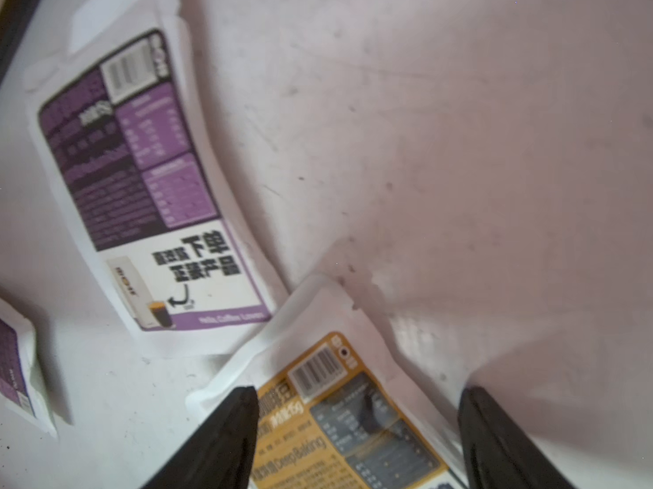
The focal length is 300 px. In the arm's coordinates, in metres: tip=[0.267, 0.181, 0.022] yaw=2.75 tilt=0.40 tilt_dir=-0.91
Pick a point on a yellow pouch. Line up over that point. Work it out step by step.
Yellow pouch: at (349, 434)
Spot straight below the gripper: (377, 384)
Error right in the image ≈ -0.010 m
Error up in the image ≈ -0.021 m
Image right, in the arm's axes = (cos(yaw), sin(yaw)) = (cos(2.75), sin(2.75)) = (-0.924, 0.382)
Image up, in the arm's axes = (-sin(yaw), cos(yaw)) = (-0.382, -0.924)
Move = error right × image right + error up × image up = -0.010 × (-0.924, 0.382) + (-0.021) × (-0.382, -0.924) = (0.017, 0.016) m
New position = tip + move = (0.267, 0.181) + (0.017, 0.016) = (0.284, 0.197) m
Length of the move = √(0.017² + 0.016²) = 0.023 m
Lined up before moving (within 0.02 m)? 0.023 ≥ 0.02, so no
